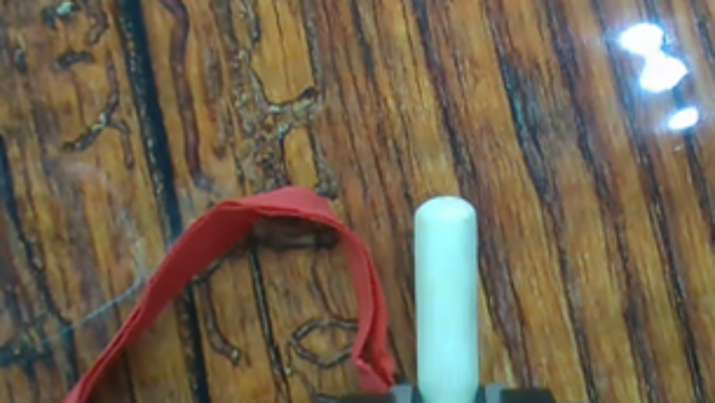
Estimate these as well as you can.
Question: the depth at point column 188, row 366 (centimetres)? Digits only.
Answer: 38.3

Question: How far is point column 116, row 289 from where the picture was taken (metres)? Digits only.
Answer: 0.380

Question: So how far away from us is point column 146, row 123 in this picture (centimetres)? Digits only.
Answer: 37.7

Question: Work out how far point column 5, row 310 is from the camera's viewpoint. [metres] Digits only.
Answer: 0.377

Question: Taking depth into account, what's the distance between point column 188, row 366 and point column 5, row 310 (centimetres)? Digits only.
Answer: 6.3

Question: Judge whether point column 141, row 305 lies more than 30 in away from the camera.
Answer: no

